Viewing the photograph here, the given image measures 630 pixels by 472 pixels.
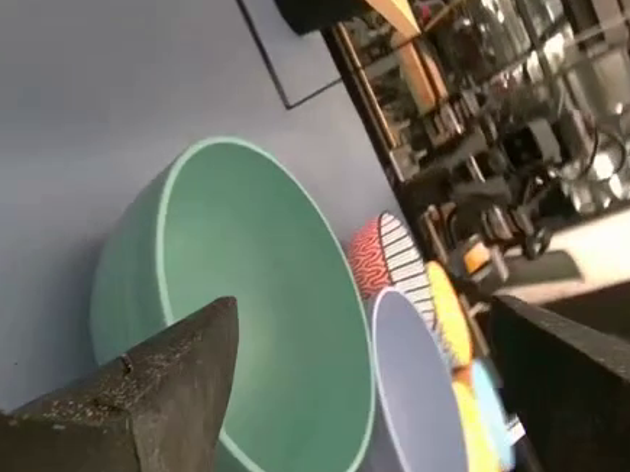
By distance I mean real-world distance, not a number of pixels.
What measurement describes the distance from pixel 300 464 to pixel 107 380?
5.95 inches

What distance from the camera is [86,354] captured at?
0.191m

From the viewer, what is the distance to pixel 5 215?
0.593 feet

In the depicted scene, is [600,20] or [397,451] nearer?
[397,451]

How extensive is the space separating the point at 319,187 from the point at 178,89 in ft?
0.644

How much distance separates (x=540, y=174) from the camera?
0.558 meters

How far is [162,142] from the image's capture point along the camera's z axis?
0.282m

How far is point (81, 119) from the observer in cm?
23.2

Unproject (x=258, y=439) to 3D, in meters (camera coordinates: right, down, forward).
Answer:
(-0.026, 0.094, 0.217)

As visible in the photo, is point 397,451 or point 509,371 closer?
point 509,371

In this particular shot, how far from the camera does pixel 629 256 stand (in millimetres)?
2511

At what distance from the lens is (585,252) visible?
258.7cm

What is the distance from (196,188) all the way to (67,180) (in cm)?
5.8

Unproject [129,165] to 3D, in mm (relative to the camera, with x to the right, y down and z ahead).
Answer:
(-98, -37, 250)

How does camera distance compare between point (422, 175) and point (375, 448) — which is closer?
point (375, 448)

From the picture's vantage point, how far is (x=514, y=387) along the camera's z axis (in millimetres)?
93

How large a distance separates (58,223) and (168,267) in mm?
53
